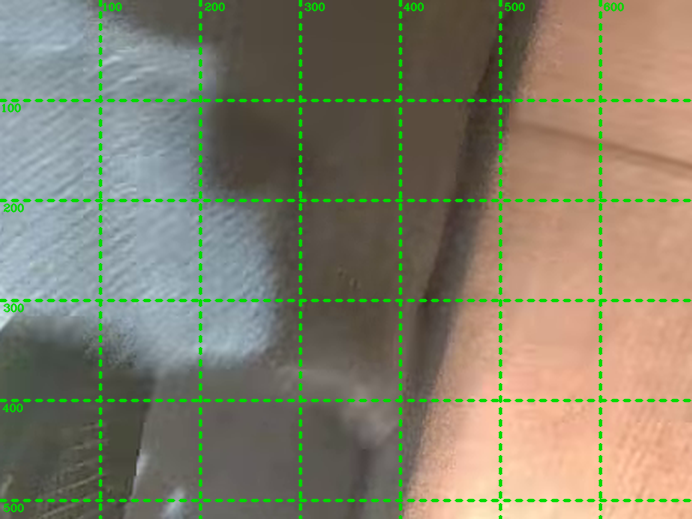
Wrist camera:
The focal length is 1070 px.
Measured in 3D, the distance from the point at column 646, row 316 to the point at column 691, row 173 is 23 mm.
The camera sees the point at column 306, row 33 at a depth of 132 mm.
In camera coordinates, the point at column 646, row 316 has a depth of 160 mm.
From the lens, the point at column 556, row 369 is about 164 mm away.
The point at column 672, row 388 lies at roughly 163 mm from the camera.
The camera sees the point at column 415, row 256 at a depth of 148 mm.
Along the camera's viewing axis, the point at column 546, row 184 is 156 mm out.
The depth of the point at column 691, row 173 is 153 mm.
